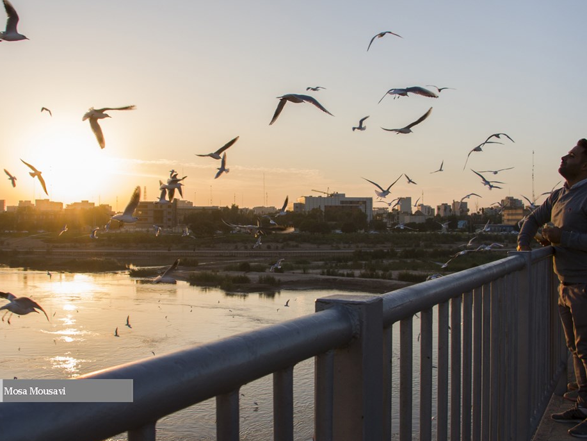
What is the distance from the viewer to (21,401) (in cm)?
72

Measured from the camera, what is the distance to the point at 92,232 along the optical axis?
1692 centimetres

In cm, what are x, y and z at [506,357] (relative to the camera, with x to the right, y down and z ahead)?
(108, 69, 310)

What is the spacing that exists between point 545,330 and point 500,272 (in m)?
1.83

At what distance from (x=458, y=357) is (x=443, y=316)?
0.78 feet

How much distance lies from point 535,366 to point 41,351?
12358 mm

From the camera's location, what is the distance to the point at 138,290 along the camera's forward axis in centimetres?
2581

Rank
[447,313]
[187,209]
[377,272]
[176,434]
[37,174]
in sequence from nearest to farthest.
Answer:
[447,313]
[176,434]
[37,174]
[377,272]
[187,209]

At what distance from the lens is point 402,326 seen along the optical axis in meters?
1.81

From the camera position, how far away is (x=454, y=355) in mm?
2290

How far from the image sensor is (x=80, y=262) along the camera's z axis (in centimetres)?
3954

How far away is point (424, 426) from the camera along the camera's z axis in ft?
6.55

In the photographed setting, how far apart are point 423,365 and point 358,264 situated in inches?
1398

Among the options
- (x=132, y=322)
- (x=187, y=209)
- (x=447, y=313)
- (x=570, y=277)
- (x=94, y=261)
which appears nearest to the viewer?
(x=447, y=313)

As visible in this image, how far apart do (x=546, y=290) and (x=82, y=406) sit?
4.44 meters

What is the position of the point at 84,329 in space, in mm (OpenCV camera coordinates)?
(-5609, 2910, 16789)

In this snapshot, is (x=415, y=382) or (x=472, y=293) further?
(x=415, y=382)

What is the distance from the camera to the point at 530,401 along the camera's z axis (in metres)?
3.66

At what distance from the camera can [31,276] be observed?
3308 centimetres

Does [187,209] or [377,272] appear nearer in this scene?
[377,272]

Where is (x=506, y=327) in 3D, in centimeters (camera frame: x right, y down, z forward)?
(109, 55, 313)

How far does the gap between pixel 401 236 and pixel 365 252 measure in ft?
103

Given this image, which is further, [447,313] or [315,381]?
[447,313]
